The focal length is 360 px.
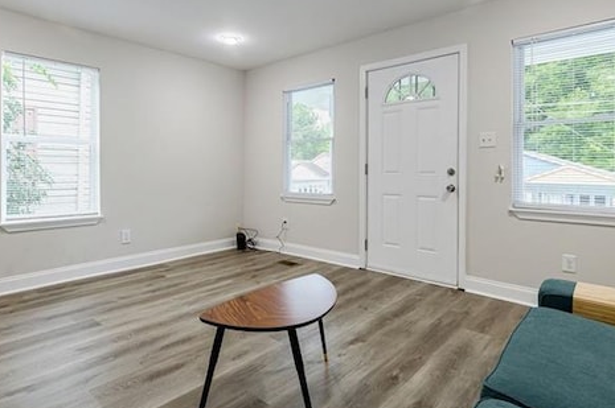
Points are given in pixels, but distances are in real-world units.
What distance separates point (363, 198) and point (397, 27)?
180 cm

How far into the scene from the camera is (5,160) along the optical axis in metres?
3.07

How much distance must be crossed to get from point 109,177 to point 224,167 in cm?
156

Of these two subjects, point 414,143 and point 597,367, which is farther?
point 414,143

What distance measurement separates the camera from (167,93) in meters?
4.20

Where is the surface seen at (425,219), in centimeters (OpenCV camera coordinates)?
(113, 14, 362)

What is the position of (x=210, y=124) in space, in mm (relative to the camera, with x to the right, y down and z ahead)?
(-1302, -1073, 4728)

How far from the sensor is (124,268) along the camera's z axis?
3912mm

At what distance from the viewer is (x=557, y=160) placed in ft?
9.64

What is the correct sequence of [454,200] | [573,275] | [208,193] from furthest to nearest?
[208,193] → [454,200] → [573,275]

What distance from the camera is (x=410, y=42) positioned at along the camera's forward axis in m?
3.56

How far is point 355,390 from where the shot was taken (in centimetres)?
187

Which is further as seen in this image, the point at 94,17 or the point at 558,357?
the point at 94,17

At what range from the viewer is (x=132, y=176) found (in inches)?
156

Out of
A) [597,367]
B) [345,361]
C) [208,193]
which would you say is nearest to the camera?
[597,367]

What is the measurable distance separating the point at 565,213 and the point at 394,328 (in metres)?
1.60

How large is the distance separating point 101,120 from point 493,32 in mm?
3833

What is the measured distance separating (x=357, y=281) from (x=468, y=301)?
0.97m

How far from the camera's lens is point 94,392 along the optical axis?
177 centimetres

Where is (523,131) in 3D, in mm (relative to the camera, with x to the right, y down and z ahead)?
(1763, -611, 3061)

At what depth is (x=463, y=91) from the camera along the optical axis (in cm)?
329

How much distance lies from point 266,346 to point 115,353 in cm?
89

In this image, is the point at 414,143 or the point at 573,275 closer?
the point at 573,275
